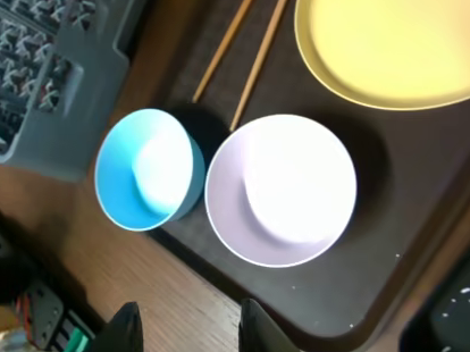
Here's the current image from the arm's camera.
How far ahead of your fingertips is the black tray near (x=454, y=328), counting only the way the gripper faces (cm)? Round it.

12 cm ahead.

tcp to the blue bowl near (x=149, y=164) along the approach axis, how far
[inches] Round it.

The blue bowl near (x=149, y=164): 12 in.

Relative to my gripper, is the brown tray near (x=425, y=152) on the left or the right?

Looks like right.

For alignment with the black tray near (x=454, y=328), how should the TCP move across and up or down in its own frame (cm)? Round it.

It's 19 cm right and 12 cm down.

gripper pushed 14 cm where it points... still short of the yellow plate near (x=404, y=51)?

Yes

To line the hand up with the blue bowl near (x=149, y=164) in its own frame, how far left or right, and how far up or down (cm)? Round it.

Go 4 cm left and 7 cm down.

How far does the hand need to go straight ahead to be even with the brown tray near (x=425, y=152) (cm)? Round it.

That'd be 19 cm.

